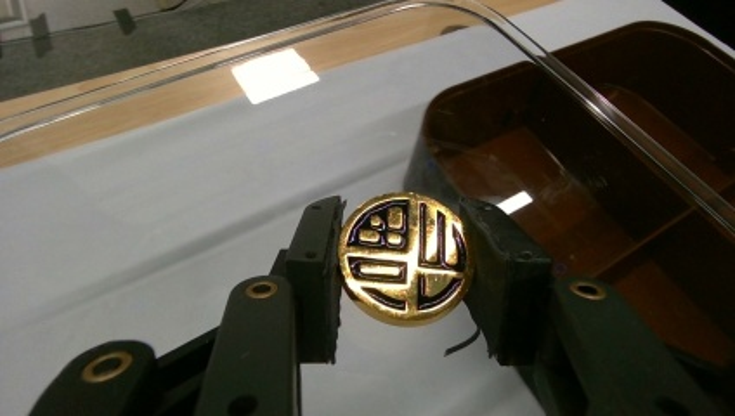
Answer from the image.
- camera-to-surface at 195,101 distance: 0.296m
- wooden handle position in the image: not in the image
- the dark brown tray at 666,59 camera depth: 0.293m
